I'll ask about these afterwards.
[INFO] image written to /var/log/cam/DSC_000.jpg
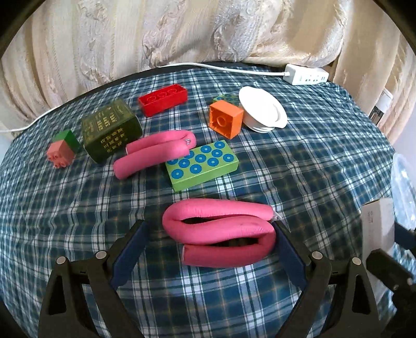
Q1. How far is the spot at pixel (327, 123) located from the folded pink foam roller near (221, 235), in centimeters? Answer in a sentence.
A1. A straight line from the spot at pixel (327, 123) to the folded pink foam roller near (221, 235) would be 24.9 centimeters long.

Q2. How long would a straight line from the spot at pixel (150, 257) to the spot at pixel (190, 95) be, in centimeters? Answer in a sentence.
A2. The spot at pixel (150, 257) and the spot at pixel (190, 95) sit about 22.3 centimeters from each other.

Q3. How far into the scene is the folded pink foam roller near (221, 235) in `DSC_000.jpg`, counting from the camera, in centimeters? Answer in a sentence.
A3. The estimated depth of the folded pink foam roller near (221, 235) in `DSC_000.jpg` from the camera is 9.5 centimeters.

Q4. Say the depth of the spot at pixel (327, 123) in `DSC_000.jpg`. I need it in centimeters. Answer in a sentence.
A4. The distance between the camera and the spot at pixel (327, 123) in `DSC_000.jpg` comes out to 20.0 centimeters.

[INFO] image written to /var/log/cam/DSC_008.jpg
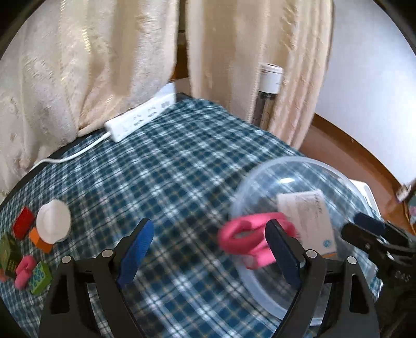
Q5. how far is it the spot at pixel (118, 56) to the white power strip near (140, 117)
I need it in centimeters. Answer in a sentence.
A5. The distance separating the spot at pixel (118, 56) and the white power strip near (140, 117) is roughly 16.4 centimeters.

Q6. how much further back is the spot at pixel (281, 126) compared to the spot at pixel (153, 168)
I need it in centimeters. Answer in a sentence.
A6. The depth of the spot at pixel (281, 126) exceeds that of the spot at pixel (153, 168) by 80.3 centimeters.

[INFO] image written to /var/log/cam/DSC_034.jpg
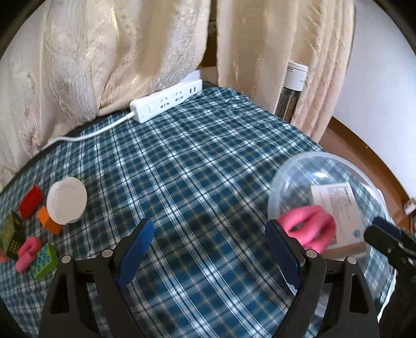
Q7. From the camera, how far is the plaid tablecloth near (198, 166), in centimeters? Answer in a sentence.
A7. From the lens, the plaid tablecloth near (198, 166) is about 21.1 centimeters away.

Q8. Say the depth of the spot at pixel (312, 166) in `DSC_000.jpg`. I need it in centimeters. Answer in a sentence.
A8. Seen from the camera, the spot at pixel (312, 166) in `DSC_000.jpg` lies at a depth of 14.9 centimeters.

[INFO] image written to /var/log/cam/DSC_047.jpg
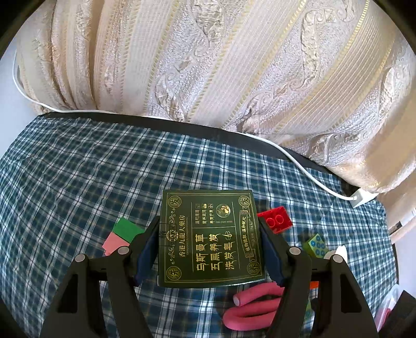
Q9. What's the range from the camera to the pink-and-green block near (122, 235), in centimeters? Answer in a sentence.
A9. From where the picture was taken, the pink-and-green block near (122, 235) is about 12.6 centimeters away.

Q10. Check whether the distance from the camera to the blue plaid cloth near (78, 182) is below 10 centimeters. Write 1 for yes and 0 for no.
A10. 0

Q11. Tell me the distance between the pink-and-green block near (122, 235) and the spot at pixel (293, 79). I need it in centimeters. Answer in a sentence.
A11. In the real scene, the pink-and-green block near (122, 235) and the spot at pixel (293, 79) are separated by 31.3 centimeters, point to point.

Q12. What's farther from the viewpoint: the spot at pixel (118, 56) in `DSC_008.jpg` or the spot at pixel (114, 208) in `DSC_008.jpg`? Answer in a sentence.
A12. Between the spot at pixel (118, 56) in `DSC_008.jpg` and the spot at pixel (114, 208) in `DSC_008.jpg`, the object deeper in the scene is the spot at pixel (118, 56) in `DSC_008.jpg`.

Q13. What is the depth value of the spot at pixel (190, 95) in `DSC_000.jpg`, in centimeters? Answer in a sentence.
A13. The distance from the camera to the spot at pixel (190, 95) in `DSC_000.jpg` is 22.5 centimeters.

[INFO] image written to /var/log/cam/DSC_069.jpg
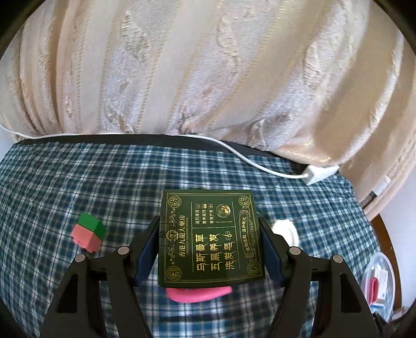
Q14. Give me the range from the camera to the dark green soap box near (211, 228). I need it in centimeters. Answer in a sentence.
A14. Along the camera's viewing axis, the dark green soap box near (211, 228) is 9.4 centimeters out.

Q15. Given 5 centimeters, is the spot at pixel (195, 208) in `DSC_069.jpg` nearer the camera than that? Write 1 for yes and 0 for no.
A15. 0

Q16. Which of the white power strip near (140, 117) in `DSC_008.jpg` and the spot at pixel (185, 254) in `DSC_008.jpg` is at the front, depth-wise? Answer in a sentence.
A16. Of the white power strip near (140, 117) in `DSC_008.jpg` and the spot at pixel (185, 254) in `DSC_008.jpg`, nearest the camera position is the spot at pixel (185, 254) in `DSC_008.jpg`.

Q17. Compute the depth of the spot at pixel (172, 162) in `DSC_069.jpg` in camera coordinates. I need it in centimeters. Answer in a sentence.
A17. The depth at the spot at pixel (172, 162) in `DSC_069.jpg` is 30.1 centimeters.

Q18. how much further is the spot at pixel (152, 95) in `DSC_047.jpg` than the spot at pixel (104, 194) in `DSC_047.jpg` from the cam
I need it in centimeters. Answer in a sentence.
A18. Subtracting the depth of the spot at pixel (104, 194) in `DSC_047.jpg` from that of the spot at pixel (152, 95) in `DSC_047.jpg` gives 8.4 centimeters.

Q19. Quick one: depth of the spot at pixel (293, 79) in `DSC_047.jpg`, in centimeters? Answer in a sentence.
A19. The spot at pixel (293, 79) in `DSC_047.jpg` sits 20.0 centimeters from the camera.

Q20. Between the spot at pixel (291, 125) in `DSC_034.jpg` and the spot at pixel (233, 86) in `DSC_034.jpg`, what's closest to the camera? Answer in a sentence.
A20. Between the spot at pixel (291, 125) in `DSC_034.jpg` and the spot at pixel (233, 86) in `DSC_034.jpg`, the one closer to the camera is the spot at pixel (291, 125) in `DSC_034.jpg`.

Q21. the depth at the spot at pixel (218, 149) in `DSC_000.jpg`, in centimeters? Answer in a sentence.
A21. As far as I can tell, the spot at pixel (218, 149) in `DSC_000.jpg` is 14.1 centimeters from the camera.

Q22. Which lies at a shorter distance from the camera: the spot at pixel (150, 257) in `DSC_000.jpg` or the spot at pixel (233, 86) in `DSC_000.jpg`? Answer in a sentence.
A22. Comparing how far the spot at pixel (150, 257) in `DSC_000.jpg` and the spot at pixel (233, 86) in `DSC_000.jpg` are from the camera, the nearer is the spot at pixel (150, 257) in `DSC_000.jpg`.

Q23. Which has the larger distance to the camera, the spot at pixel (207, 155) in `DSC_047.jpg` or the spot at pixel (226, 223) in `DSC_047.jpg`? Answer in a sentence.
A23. Checking the spot at pixel (207, 155) in `DSC_047.jpg` against the spot at pixel (226, 223) in `DSC_047.jpg`, the farther from the camera turns out to be the spot at pixel (207, 155) in `DSC_047.jpg`.

